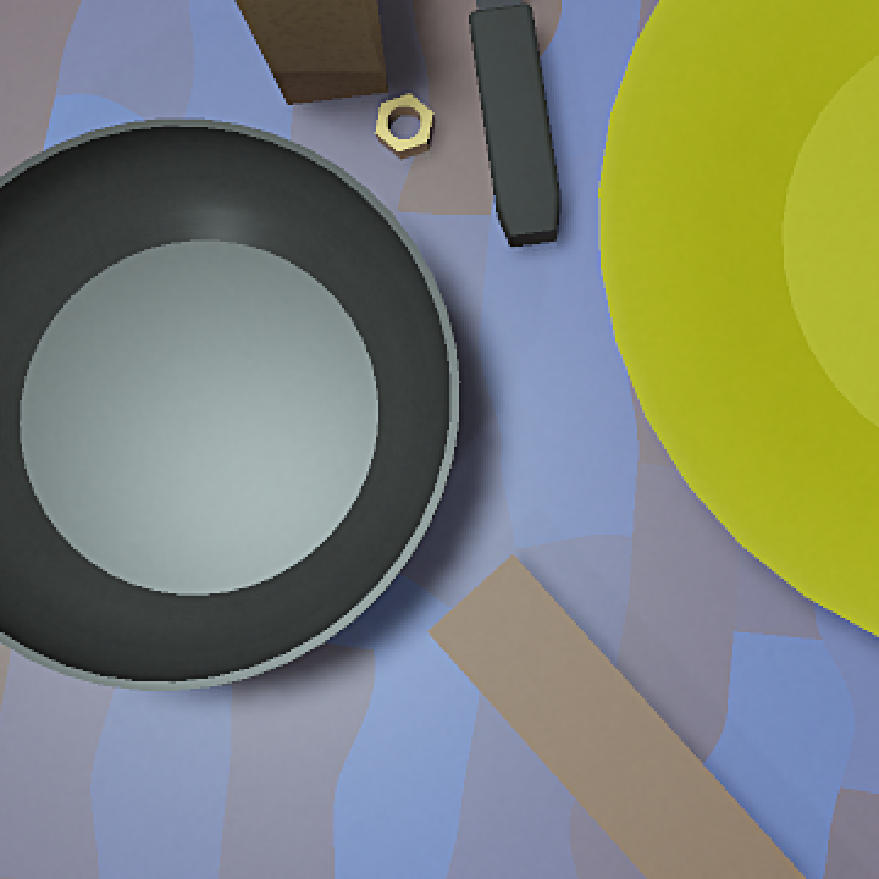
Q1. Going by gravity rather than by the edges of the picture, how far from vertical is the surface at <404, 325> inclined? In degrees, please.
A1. 46

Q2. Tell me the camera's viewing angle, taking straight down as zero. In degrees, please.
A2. 8

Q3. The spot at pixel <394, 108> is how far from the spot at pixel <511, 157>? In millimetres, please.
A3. 25

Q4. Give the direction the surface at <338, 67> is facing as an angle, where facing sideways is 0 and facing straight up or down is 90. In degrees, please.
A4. 0

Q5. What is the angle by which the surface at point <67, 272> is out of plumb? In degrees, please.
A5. 56

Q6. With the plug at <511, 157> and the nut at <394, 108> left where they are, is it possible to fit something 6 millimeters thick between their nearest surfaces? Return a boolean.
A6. True

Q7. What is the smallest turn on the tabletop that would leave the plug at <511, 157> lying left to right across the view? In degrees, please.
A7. 82

